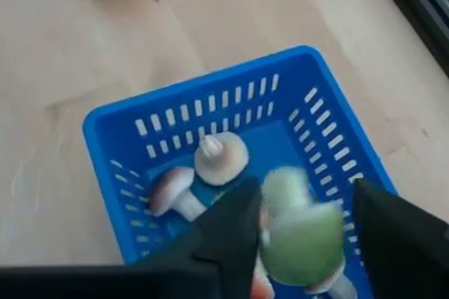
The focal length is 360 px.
end effector approach offset of the blue basket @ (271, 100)	96 mm
the blue basket sideways correction	13 mm left
the brown-capped mushroom @ (171, 195) separation from fingertips	87 mm
